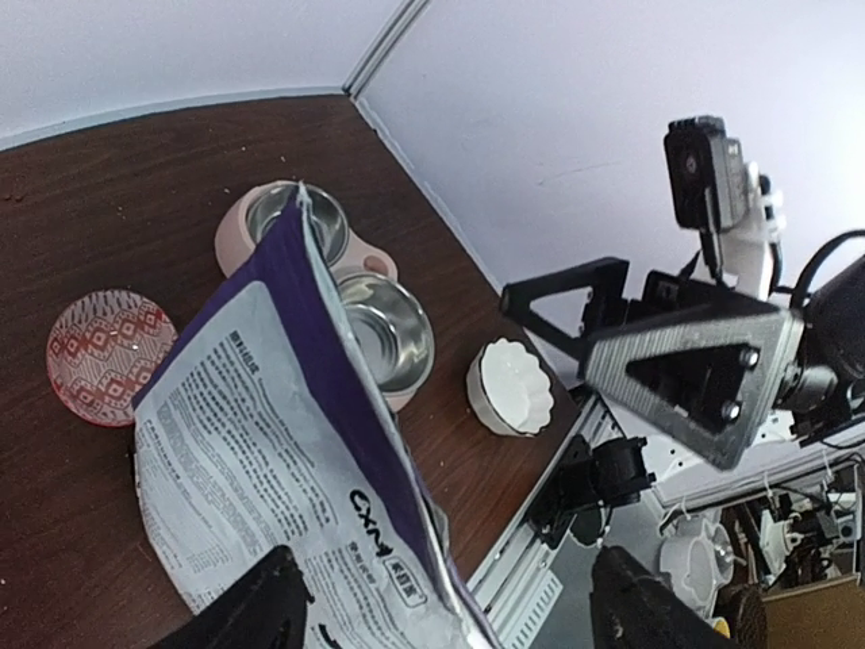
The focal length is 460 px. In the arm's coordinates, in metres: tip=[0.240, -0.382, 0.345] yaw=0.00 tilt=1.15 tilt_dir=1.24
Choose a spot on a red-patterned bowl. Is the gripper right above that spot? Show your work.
Red-patterned bowl: pixel (112, 337)
Spot straight below the gripper: (215, 582)
Error right in the picture: about -0.145 m
Error up in the picture: about 0.179 m
Picture right, in the arm's axes = (cos(yaw), sin(yaw)) = (cos(0.00), sin(0.00)) = (1.000, 0.000)
Picture up, in the arm's axes = (-sin(yaw), cos(yaw)) = (0.000, 1.000)
Move = error right * picture right + error up * picture up = -0.145 * (1.000, 0.000) + 0.179 * (0.000, 1.000) = (-0.145, 0.179) m
Target = tip + move = (0.240, -0.382) + (-0.145, 0.179) = (0.095, -0.203) m
Length of the move = sqrt((-0.145)^2 + 0.179^2) = 0.230 m
Lined up (within 0.02 m)? 0.230 >= 0.02, so no
